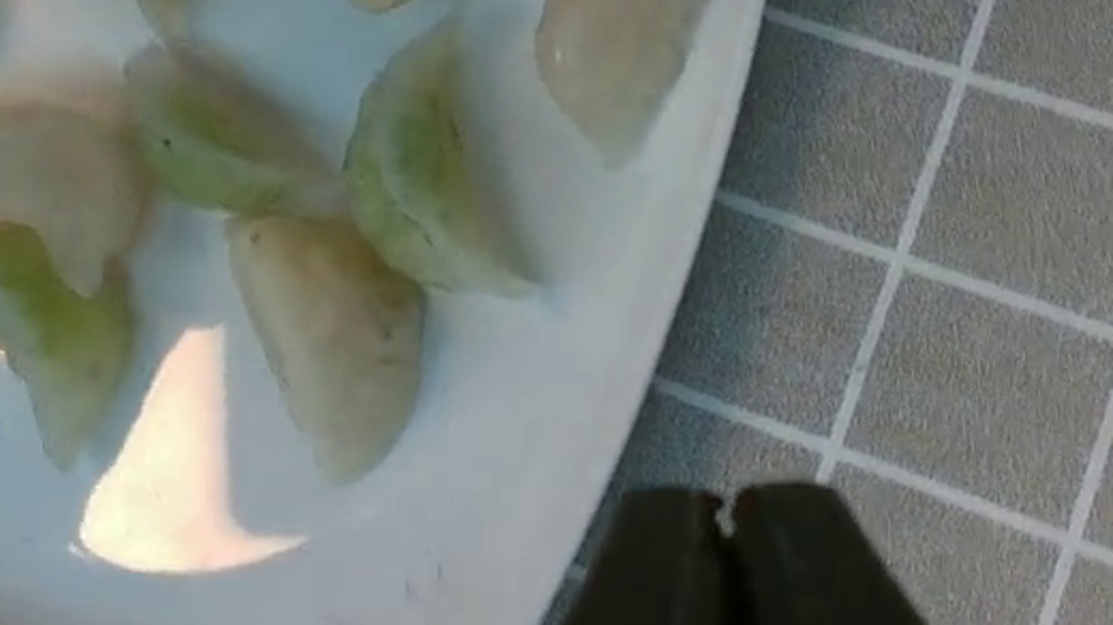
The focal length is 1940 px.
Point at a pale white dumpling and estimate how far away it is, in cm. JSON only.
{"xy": [626, 5], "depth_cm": 37.0}
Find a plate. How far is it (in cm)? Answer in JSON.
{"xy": [272, 621], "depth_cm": 36.8}
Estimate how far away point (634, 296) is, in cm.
36.5
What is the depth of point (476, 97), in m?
0.386
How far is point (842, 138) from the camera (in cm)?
38.2
